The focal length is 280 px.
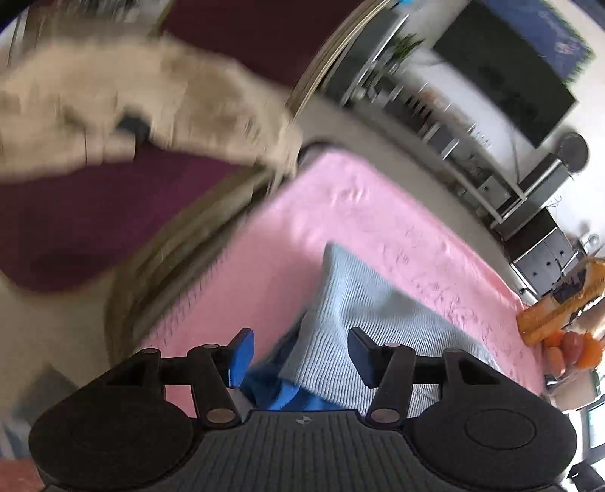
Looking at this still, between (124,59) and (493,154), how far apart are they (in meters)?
2.549

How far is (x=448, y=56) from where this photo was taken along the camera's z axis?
152.4cm

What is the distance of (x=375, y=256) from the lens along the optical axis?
1.228 ft

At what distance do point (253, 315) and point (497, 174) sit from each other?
2472mm

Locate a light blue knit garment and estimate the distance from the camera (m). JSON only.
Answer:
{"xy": [378, 314], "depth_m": 0.250}

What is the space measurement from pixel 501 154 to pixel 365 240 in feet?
7.650

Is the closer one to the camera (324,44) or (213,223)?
(213,223)

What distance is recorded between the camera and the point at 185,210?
230mm

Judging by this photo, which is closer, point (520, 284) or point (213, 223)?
point (213, 223)

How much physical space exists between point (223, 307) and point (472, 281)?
0.477 meters

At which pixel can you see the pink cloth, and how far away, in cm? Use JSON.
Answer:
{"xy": [359, 212], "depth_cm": 41.9}

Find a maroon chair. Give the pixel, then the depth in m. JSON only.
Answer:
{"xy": [75, 212], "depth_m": 0.148}

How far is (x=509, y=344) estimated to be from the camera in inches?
17.39

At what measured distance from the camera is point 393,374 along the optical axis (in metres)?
0.079

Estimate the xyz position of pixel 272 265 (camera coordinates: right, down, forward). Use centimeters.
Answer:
(-3.3, -0.2, 27.8)

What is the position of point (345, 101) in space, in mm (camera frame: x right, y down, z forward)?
(321, -1336, 1981)

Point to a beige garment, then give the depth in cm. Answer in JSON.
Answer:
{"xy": [132, 101], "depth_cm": 17.6}

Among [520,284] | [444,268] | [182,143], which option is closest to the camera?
[182,143]

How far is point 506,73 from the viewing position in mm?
1379

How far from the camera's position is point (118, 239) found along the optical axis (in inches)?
6.84

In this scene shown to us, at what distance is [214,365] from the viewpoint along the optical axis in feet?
0.278
